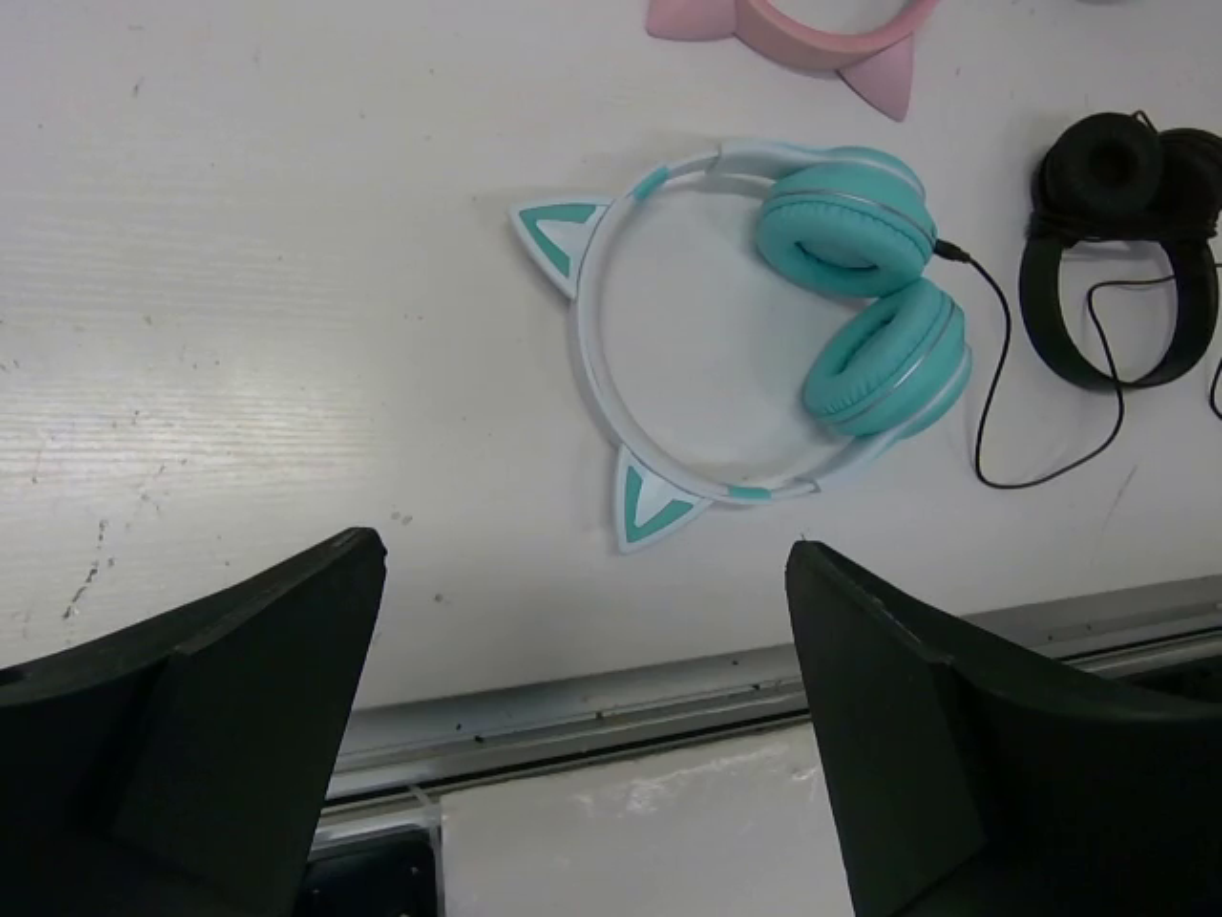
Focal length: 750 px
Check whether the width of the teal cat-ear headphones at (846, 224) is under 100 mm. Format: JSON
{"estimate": false}

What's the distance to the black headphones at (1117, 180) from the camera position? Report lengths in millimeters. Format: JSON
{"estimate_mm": 457}

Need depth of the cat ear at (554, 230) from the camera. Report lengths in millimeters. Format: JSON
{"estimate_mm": 349}

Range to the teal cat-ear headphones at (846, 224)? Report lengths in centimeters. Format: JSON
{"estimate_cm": 35.4}

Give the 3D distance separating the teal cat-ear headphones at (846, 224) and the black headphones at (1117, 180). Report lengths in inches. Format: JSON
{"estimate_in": 9.2}

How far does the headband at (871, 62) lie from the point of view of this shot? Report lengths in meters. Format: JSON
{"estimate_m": 0.425}

